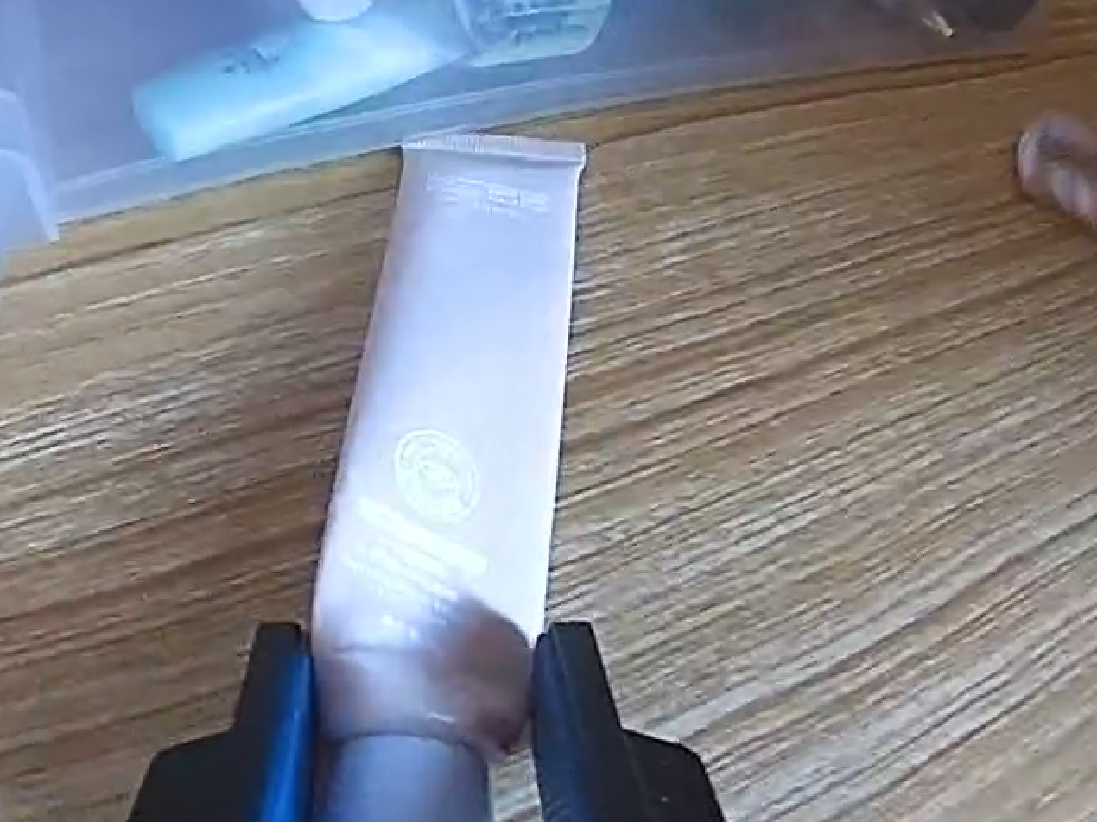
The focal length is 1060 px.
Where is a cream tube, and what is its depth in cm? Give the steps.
Pixel: (444, 479)
Opposite edges: (323, 542), (546, 565)
Apparent size = √((546 - 323)² + (565 - 542)²) = 224 px
Real size ≈ 2.7 cm
Distance = focal length × real size / apparent size = 1060 × 2.7 / 224 = 12.8 cm
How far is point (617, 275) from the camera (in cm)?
17.6
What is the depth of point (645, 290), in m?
0.174
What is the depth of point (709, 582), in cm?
14.2
